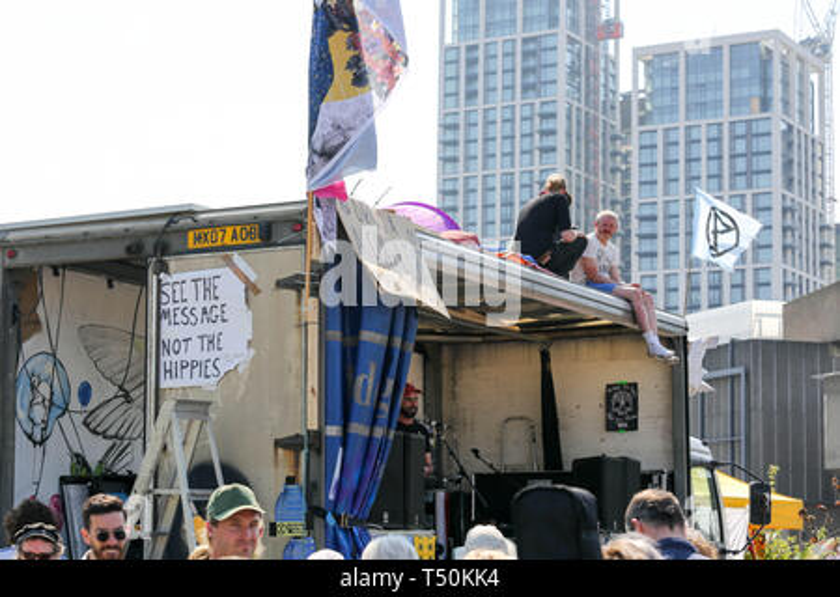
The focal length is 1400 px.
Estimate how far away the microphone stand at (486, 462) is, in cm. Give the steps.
Opposite edges: (471, 447), (496, 473)
Physical size ≈ 30.7 cm
Apparent size = √((496 − 471)² + (473 − 447)²) = 36 px
Distance from the camera = focal length × physical size ÷ apparent size = 1400 × 30.7 ÷ 36 = 1193.9 cm
